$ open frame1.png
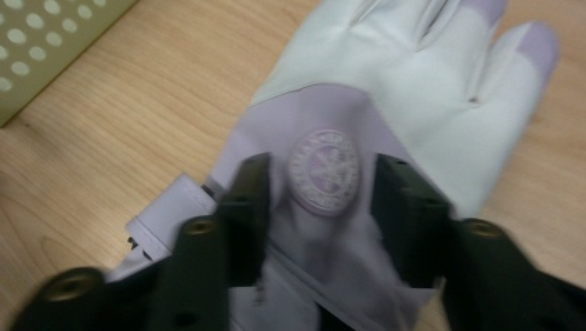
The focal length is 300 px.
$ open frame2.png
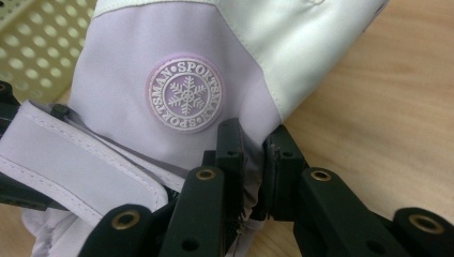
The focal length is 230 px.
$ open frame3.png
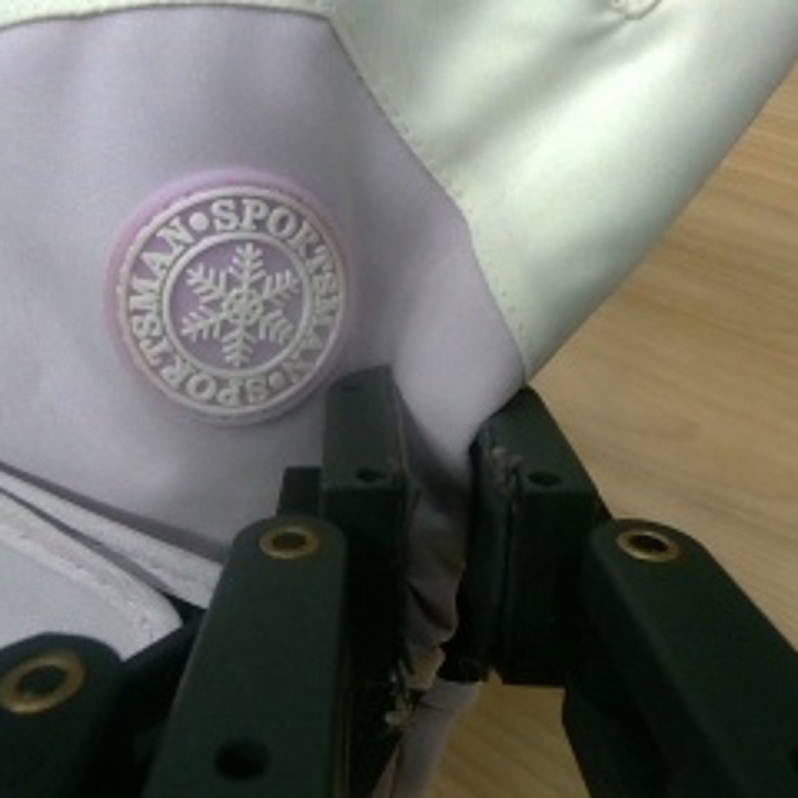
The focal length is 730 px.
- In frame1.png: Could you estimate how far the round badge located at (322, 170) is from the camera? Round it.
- About 9 centimeters
